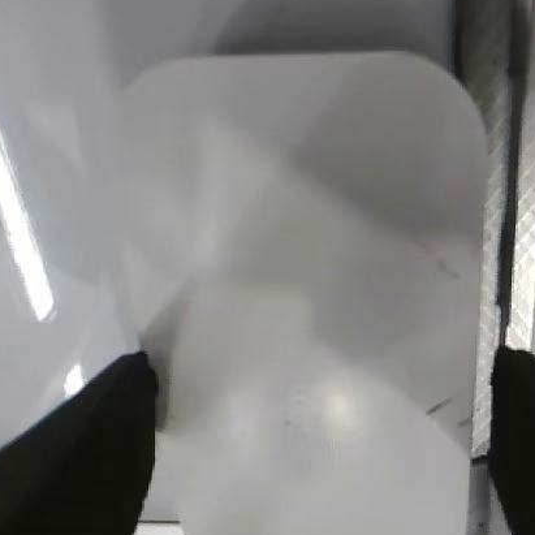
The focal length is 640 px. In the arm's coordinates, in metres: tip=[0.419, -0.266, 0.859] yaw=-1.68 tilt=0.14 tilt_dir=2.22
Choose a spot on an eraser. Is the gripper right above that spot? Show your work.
Eraser: pixel (307, 320)
Going straight down, the gripper lands at: (318, 392)
Error right in the picture ≈ -0.002 m
Error up in the picture ≈ 0.019 m
Picture right, in the arm's axes = (cos(yaw), sin(yaw)) = (cos(-1.68), sin(-1.68)) = (-0.109, -0.994)
Picture up, in the arm's axes = (-sin(yaw), cos(yaw)) = (0.994, -0.109)
Move = error right × picture right + error up × picture up = -0.002 × (-0.109, -0.994) + 0.019 × (0.994, -0.109) = (0.019, 0.000) m
Goal = tip + move = (0.419, -0.266) + (0.019, 0.000) = (0.438, -0.266) m
Length of the move = √(0.019² + 0.000²) = 0.019 m
Lined up (within 0.02 m)? 0.019 < 0.02, so yes
